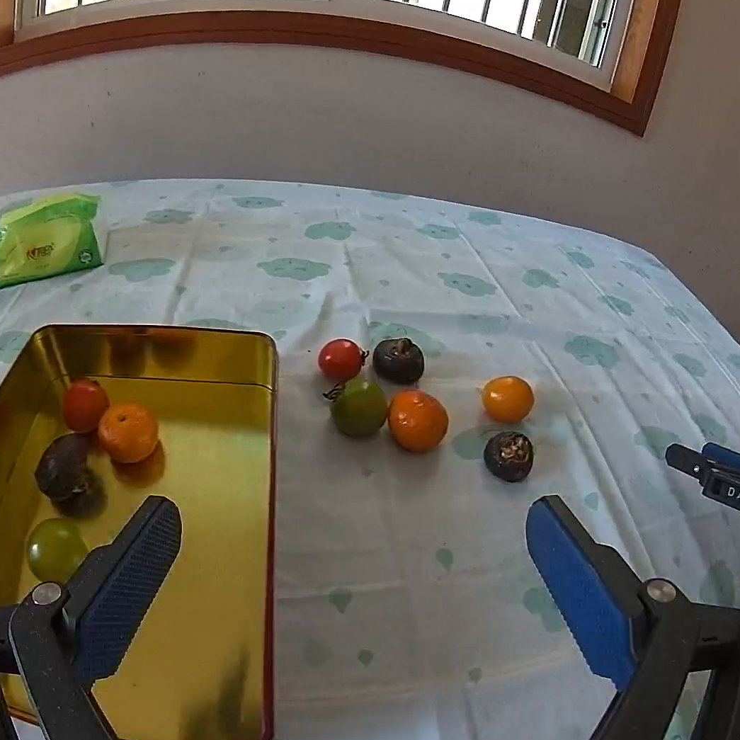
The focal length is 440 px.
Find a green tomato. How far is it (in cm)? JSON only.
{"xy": [358, 406], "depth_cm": 27.1}
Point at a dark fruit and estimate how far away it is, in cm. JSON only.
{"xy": [508, 454], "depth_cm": 26.8}
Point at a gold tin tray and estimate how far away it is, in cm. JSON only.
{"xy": [222, 532], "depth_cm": 22.1}
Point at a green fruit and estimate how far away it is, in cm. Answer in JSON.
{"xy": [55, 546], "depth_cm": 16.3}
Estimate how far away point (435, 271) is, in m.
0.469
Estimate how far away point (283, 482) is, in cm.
25.1
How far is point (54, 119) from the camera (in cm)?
62.2
